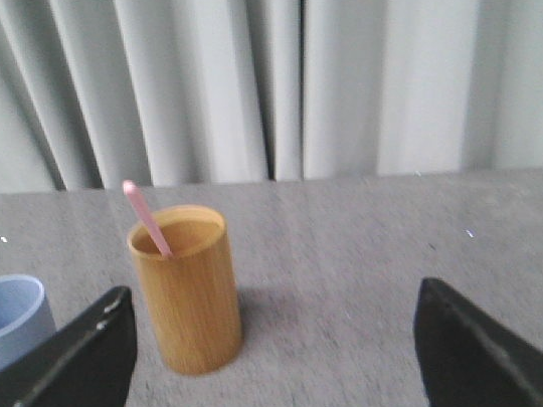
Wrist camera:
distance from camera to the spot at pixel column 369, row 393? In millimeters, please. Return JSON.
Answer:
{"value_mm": 419}
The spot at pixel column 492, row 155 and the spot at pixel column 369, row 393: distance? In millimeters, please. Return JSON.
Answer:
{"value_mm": 493}
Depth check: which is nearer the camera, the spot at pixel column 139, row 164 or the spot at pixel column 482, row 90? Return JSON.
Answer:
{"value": "spot at pixel column 482, row 90"}
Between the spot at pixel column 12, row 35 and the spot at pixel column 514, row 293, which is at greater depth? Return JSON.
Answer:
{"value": "spot at pixel column 12, row 35"}
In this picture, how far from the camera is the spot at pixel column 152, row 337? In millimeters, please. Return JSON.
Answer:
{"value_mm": 503}
